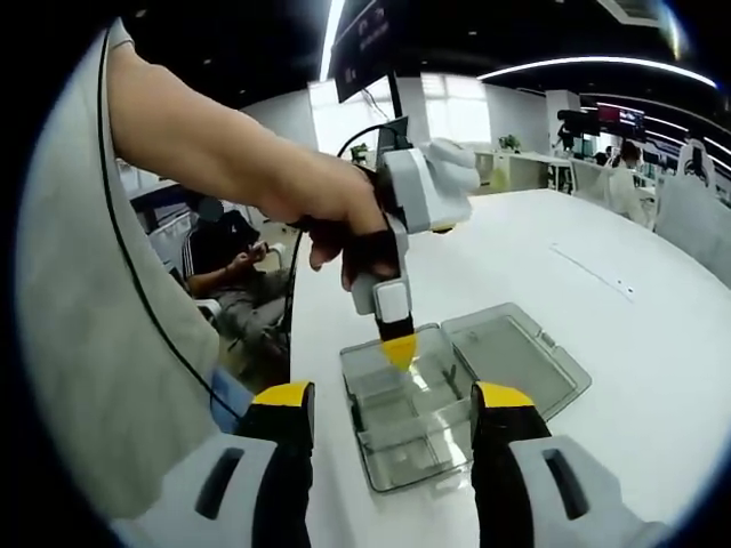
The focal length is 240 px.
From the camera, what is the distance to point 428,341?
0.278 m

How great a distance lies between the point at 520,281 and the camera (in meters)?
0.386

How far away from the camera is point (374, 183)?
0.182m

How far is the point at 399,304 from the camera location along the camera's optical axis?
0.170 meters

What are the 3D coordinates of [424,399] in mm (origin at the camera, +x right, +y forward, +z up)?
(43, 236, -131)

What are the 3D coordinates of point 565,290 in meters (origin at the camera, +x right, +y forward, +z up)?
(0.318, 0.337, -0.022)

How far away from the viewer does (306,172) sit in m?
0.141

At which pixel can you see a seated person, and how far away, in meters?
(229, 268), 0.952 meters

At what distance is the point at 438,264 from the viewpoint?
47.8cm

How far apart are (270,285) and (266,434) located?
1.169 meters

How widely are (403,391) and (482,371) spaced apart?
0.090m

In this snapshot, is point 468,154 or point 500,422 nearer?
point 500,422

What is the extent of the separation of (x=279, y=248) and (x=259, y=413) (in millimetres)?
1358

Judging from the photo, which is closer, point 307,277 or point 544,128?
point 307,277

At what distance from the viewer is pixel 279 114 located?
3.200 meters

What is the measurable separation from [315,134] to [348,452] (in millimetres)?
4435

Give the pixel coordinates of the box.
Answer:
(406, 417)

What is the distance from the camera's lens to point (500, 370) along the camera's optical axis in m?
0.230

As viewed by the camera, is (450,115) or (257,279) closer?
(257,279)
